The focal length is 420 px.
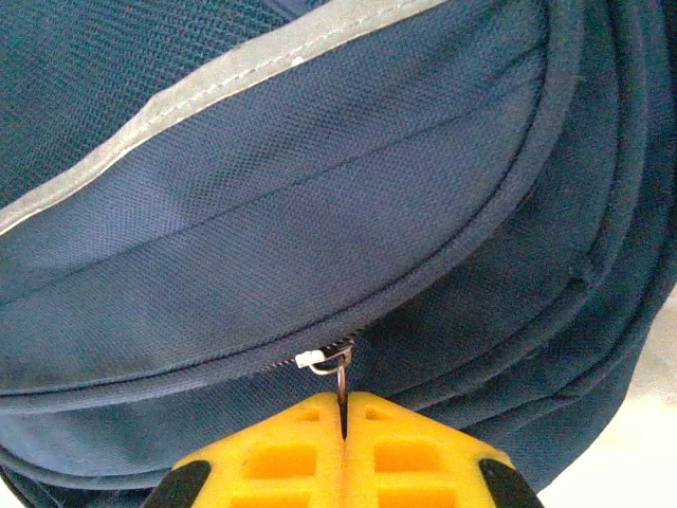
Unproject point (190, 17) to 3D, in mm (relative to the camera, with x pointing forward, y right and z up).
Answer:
(84, -30, 49)

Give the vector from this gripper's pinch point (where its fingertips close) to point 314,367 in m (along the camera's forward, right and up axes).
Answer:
(-0.001, -0.006, 0.011)

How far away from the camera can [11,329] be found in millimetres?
112

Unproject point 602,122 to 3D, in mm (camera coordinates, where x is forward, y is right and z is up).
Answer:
(91, 58, 30)

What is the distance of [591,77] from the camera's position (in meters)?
0.088

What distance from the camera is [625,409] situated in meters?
0.146

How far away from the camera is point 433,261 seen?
0.084 meters

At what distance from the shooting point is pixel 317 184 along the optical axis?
0.085m

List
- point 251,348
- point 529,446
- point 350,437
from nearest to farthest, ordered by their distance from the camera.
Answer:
point 350,437 < point 251,348 < point 529,446

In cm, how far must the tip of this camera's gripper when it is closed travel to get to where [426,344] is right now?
2.7

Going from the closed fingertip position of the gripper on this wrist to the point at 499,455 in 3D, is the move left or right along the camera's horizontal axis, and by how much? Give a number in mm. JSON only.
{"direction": "right", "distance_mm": 25}

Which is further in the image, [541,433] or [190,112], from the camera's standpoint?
[541,433]

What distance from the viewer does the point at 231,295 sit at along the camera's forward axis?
0.092 m

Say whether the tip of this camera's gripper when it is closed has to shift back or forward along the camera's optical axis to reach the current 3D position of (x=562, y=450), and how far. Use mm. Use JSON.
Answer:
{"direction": "forward", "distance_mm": 26}

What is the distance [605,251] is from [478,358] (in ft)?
0.127

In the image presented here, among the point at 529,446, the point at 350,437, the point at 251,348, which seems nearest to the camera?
the point at 350,437

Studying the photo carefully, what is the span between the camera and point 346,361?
0.308ft

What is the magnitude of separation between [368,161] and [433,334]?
0.153 feet

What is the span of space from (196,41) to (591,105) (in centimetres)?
8.5

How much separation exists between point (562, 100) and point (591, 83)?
19 millimetres

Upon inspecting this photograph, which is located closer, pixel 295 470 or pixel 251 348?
pixel 295 470

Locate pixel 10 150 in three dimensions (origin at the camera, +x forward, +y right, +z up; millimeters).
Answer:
(99, -79, 26)

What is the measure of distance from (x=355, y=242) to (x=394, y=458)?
41 mm

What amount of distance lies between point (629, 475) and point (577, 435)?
0.153ft

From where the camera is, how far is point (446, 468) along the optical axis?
6.3 centimetres

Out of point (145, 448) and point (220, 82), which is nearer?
point (220, 82)

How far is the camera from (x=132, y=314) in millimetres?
99
